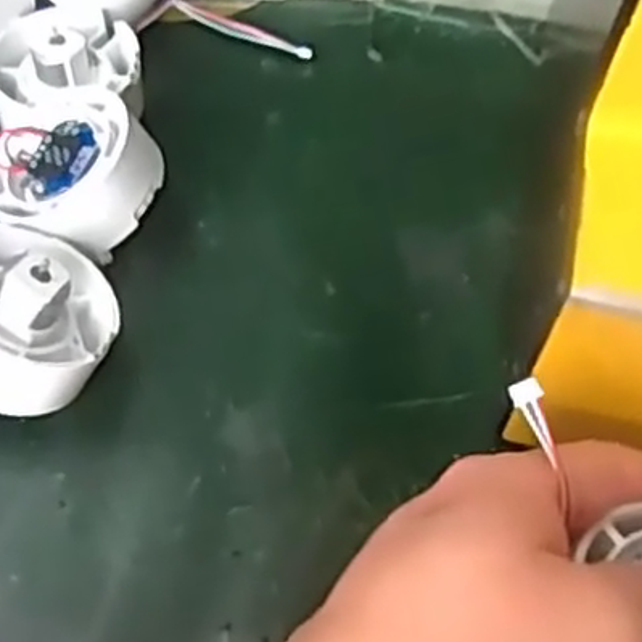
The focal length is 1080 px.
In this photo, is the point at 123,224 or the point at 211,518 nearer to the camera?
the point at 211,518

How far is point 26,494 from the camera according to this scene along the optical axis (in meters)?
0.304

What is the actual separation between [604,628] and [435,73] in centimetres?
25.9

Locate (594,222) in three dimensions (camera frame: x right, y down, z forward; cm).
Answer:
(6.6, -2.4, 27.2)

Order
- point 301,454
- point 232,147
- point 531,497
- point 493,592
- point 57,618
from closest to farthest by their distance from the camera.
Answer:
point 493,592 → point 531,497 → point 57,618 → point 301,454 → point 232,147

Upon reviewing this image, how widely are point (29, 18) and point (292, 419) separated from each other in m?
0.182

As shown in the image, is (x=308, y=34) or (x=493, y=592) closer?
(x=493, y=592)

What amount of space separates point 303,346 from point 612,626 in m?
0.148

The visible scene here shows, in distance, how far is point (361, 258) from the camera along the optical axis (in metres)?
0.356

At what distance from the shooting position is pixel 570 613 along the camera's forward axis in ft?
0.670

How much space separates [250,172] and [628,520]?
7.11 inches

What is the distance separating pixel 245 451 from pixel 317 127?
14.0 cm

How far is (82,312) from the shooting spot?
0.328 metres

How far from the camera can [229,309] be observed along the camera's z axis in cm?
34.3

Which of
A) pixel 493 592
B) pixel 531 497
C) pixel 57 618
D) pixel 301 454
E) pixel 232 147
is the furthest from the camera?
pixel 232 147

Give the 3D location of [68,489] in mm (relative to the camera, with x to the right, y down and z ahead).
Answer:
(-73, 49, 306)

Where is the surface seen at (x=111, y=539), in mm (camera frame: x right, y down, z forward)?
(-58, 60, 294)

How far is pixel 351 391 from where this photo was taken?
12.82 inches

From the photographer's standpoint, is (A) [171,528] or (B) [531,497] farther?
(A) [171,528]

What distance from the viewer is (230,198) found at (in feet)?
1.234

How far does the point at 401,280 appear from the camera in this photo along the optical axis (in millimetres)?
353

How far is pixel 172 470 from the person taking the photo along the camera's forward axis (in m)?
0.308

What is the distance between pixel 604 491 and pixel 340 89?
0.197 meters
